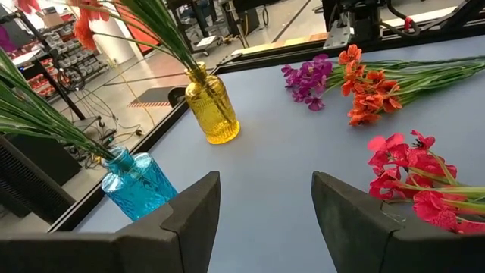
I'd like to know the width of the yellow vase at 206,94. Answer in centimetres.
~5.9 centimetres.
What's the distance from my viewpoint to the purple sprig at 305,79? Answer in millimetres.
~441 millimetres.
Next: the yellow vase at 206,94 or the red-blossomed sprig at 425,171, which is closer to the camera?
The red-blossomed sprig.
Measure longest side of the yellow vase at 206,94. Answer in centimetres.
~12.5 centimetres.
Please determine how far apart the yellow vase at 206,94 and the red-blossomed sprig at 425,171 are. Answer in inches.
~11.2 inches.
